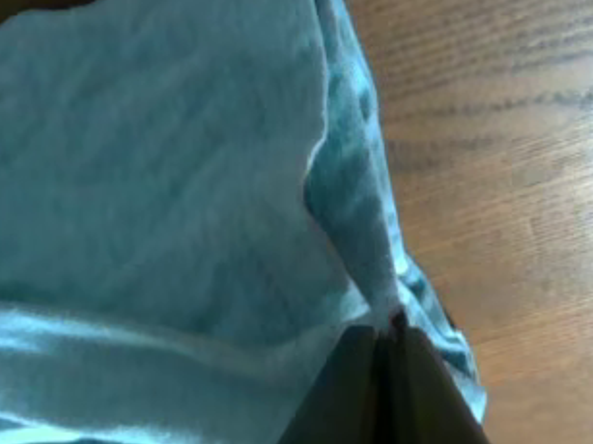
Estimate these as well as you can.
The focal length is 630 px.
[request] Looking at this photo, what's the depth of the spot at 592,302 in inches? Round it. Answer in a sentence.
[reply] The range from the camera to the spot at 592,302 is 8 inches.
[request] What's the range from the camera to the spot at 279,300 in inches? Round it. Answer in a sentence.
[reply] From the viewpoint of this photo, the spot at 279,300 is 7 inches away.
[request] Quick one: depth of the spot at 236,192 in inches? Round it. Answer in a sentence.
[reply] The camera is separated from the spot at 236,192 by 7 inches.
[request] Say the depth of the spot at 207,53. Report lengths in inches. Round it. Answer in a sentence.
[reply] The range from the camera to the spot at 207,53 is 6 inches.
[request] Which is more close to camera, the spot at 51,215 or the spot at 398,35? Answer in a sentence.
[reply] Looking at the spot at 51,215 and the spot at 398,35, the camera sits closer to the spot at 398,35.
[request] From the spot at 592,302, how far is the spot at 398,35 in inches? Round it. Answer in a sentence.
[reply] The estimated distance from the spot at 398,35 to the spot at 592,302 is 4 inches.
